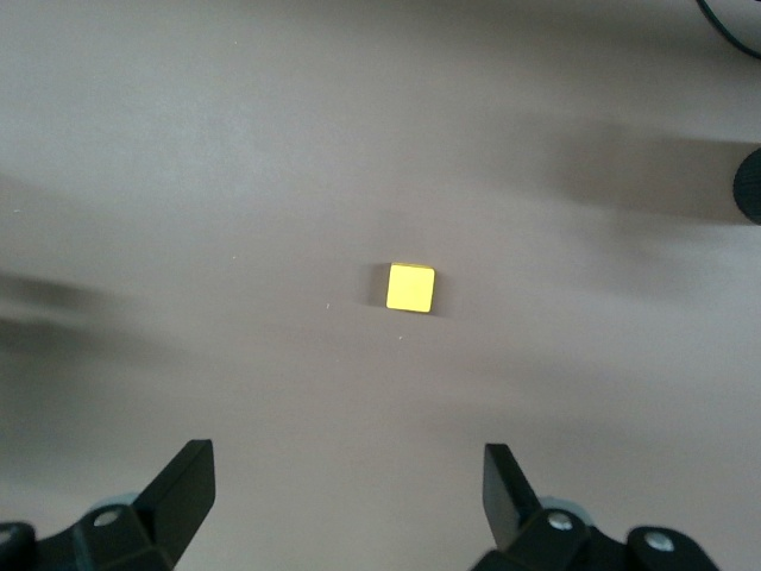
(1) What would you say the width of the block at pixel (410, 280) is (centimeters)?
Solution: 4.9 cm
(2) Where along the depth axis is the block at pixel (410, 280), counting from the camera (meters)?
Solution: 0.516 m
